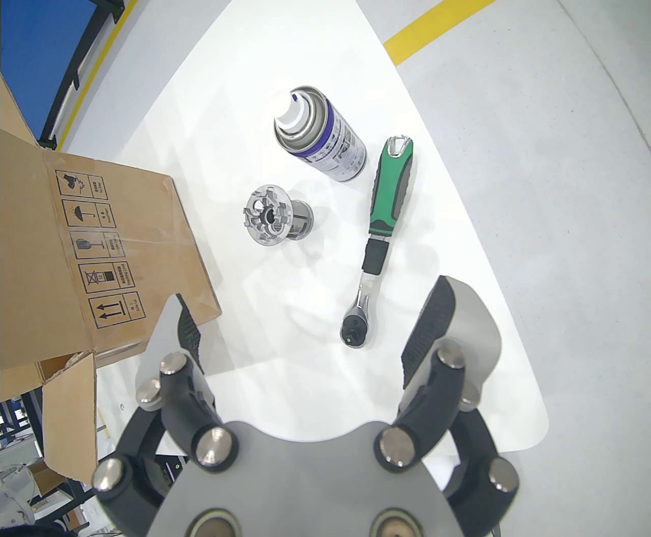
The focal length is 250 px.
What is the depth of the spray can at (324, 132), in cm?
17.6
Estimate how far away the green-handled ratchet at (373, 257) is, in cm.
23.3
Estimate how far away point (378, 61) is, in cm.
22.7
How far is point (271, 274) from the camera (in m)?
0.318
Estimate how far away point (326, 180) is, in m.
0.268
